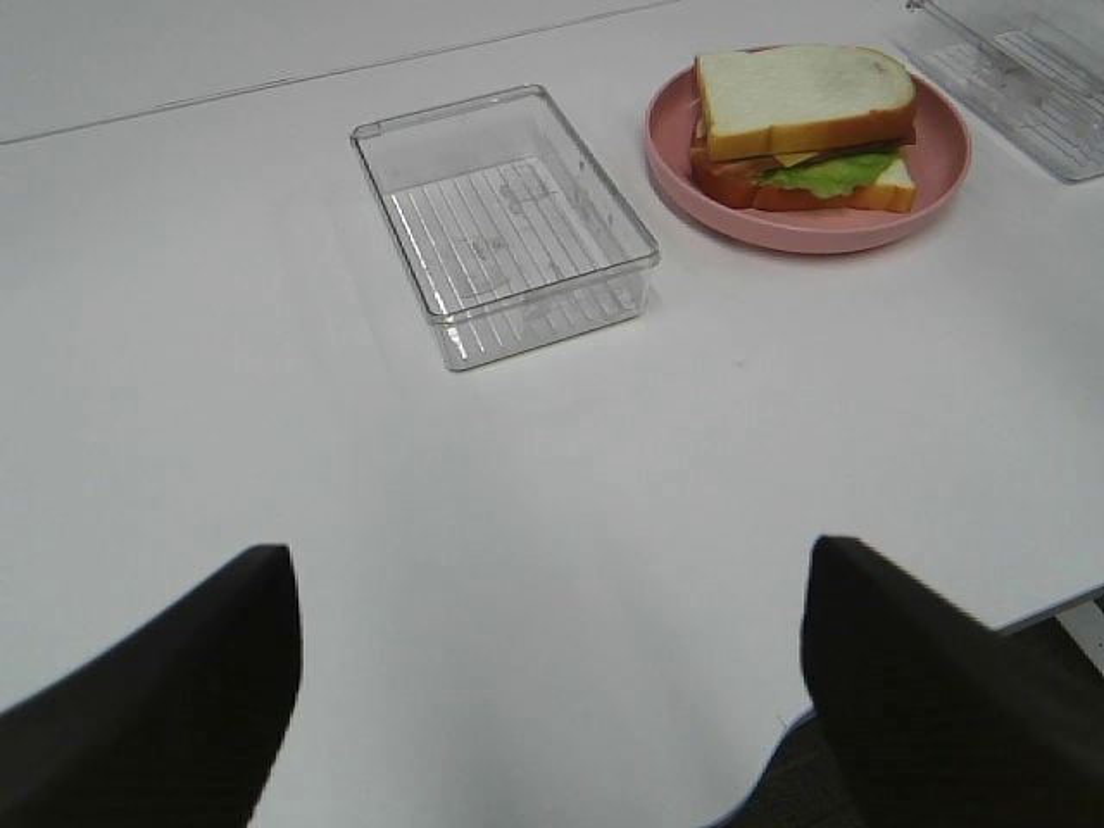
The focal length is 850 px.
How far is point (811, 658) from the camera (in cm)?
11.8
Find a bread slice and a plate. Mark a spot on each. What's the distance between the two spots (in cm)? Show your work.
Bread slice: at (787, 99), depth: about 53.5 cm
Plate: at (937, 159), depth: about 56.0 cm
Offset across the image: about 10.9 cm
Depth offset = 56.0 - 53.5 = 2.5 cm
Straight-line distance = sqrt(offset across the image^2 + depth offset^2) = sqrt(10.9^2 + 2.5^2) = 11.2 cm
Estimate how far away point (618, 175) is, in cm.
58.8
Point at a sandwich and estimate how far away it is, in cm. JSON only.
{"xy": [802, 128], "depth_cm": 52.2}
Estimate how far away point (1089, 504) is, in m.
0.410
